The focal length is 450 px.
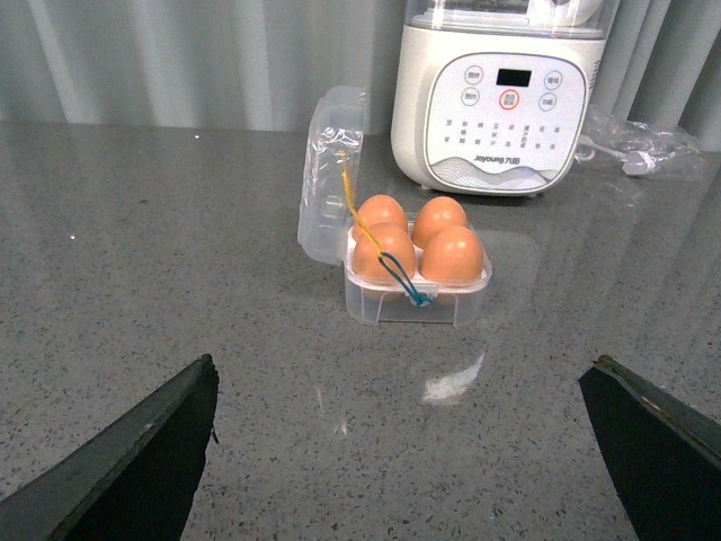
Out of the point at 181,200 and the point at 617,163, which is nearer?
the point at 181,200

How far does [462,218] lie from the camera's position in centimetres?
33.6

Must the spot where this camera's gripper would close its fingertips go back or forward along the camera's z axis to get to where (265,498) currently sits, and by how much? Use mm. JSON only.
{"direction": "forward", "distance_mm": 101}

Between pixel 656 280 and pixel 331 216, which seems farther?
pixel 656 280

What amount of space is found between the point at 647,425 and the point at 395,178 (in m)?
0.496

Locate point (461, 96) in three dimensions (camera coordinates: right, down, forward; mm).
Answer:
(97, -173, 427)

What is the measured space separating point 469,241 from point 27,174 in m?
0.524

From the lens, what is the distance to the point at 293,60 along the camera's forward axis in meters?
0.670

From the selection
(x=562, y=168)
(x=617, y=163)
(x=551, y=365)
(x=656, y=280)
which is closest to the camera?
(x=551, y=365)

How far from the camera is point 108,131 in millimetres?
686

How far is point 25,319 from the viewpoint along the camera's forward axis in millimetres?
301

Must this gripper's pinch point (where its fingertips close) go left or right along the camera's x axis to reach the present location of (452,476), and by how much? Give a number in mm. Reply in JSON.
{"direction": "right", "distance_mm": 36}

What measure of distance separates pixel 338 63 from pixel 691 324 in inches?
22.24

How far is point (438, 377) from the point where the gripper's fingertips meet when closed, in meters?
0.179

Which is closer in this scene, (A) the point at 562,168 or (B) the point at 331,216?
(B) the point at 331,216

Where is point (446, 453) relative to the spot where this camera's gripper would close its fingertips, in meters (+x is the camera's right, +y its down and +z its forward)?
(0.035, 0.068, 0.126)

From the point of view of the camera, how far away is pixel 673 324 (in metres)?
0.328

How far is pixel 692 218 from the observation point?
1.635ft

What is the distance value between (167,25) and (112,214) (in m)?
0.366

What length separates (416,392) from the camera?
26.1 centimetres

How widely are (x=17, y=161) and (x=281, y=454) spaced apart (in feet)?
1.838

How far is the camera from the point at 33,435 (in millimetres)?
226

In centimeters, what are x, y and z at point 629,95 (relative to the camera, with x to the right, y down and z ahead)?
(41.2, -27.9, 68.1)

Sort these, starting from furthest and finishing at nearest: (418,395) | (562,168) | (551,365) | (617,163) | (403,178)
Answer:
(617,163), (403,178), (562,168), (551,365), (418,395)

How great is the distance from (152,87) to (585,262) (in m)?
0.658

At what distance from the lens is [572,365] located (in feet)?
0.938

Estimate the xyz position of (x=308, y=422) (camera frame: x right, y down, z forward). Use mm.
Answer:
(-28, 77, 239)
